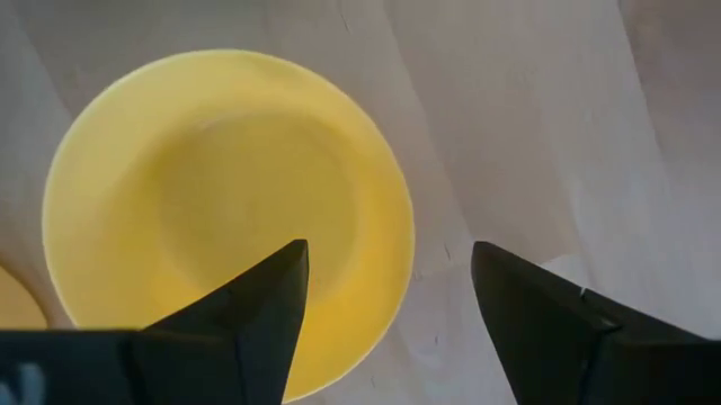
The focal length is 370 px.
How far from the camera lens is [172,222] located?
0.470 feet

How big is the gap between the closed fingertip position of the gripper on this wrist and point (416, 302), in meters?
0.06

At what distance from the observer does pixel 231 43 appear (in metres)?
0.16

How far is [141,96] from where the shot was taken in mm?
108

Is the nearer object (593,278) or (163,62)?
(163,62)

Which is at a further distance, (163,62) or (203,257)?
(203,257)

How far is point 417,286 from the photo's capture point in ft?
0.53

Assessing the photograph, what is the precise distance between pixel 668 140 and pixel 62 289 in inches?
9.24

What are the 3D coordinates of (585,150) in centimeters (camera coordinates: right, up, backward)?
(9.9, 2.2, -16.0)

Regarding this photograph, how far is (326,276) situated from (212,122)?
7.5cm

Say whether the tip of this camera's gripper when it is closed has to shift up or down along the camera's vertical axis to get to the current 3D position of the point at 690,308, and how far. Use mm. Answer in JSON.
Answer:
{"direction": "down", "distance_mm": 30}

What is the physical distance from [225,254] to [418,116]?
0.327 feet

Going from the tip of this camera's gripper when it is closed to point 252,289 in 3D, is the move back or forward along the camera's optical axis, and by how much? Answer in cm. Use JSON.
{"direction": "back", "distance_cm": 3.8}

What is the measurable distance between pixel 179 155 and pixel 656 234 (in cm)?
20.5

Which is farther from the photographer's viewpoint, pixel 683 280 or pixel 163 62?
pixel 683 280

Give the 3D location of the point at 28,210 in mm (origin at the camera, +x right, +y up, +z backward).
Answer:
(-143, -4, -157)

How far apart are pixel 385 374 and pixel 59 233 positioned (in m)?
0.13

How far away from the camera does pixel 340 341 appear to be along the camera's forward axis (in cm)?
12.1

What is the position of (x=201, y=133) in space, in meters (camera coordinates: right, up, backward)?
(-0.060, 0.026, -0.139)

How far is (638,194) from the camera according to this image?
0.16 m

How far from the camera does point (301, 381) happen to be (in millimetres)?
111

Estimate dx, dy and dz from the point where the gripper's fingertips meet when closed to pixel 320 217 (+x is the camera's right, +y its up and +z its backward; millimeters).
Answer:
(-27, 12, -42)

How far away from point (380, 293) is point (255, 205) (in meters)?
0.06

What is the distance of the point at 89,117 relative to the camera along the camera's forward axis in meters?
0.10

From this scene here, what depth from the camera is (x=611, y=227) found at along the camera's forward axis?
16.2 centimetres
